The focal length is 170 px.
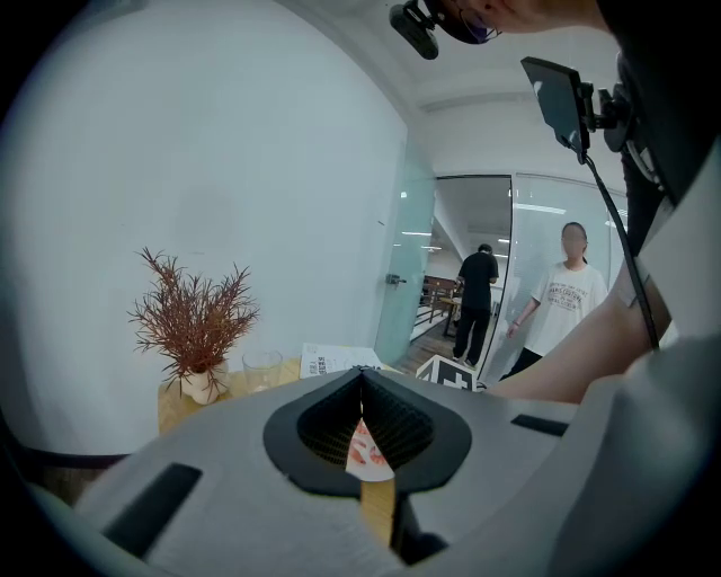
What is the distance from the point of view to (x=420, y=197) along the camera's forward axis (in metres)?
1.467

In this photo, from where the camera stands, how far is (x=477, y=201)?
1.582 meters

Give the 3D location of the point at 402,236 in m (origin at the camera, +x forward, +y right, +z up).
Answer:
(1.299, 0.332, 0.405)

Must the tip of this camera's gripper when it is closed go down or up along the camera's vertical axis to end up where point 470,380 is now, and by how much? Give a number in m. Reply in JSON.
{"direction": "down", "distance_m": 0.068}

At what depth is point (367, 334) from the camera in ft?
4.393

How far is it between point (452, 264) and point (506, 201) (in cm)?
100.3

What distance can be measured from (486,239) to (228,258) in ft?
7.192

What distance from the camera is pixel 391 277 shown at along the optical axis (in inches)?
47.32

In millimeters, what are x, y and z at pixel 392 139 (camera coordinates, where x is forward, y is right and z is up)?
(1102, 255, 1191)

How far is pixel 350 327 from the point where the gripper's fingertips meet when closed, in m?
1.081

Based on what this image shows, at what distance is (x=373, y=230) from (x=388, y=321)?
708 millimetres

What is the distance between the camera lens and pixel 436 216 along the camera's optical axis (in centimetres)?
192.6

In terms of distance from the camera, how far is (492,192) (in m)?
1.458

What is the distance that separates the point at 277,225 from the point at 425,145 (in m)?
2.322

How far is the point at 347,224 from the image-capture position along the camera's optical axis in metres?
0.954

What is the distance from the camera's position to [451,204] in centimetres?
177.5

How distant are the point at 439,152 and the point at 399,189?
1184mm

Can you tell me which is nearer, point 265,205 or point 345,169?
point 265,205

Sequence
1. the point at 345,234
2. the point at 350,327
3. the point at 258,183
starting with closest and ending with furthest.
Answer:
the point at 258,183, the point at 345,234, the point at 350,327

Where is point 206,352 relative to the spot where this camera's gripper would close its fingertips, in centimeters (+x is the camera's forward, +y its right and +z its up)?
(11.9, -28.1, -6.2)

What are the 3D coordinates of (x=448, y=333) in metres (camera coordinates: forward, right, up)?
(3.204, 1.807, -0.946)

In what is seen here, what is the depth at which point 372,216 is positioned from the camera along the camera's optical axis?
1.105 metres

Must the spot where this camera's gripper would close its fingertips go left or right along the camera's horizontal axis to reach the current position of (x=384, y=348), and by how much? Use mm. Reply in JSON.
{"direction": "right", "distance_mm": 195}

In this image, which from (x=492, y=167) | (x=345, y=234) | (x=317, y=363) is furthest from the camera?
(x=492, y=167)

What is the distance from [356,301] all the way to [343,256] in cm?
33.8

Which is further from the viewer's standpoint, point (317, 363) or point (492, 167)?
point (492, 167)
